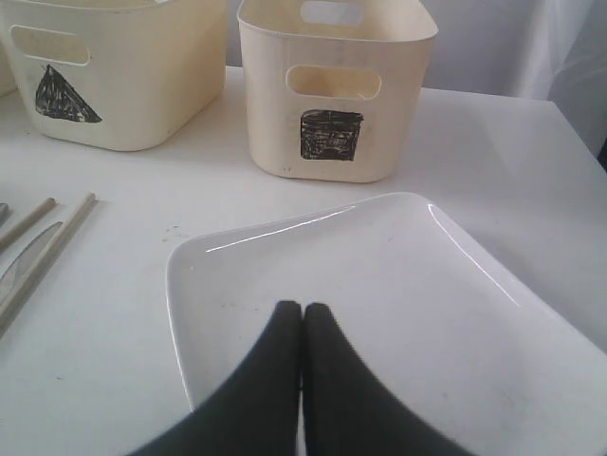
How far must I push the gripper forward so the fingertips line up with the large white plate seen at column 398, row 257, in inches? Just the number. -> 9.6
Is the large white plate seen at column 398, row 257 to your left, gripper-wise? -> no
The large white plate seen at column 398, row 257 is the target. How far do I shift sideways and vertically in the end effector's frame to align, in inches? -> right by 3.2, then down by 3.9
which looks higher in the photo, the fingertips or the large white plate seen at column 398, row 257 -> the large white plate seen at column 398, row 257
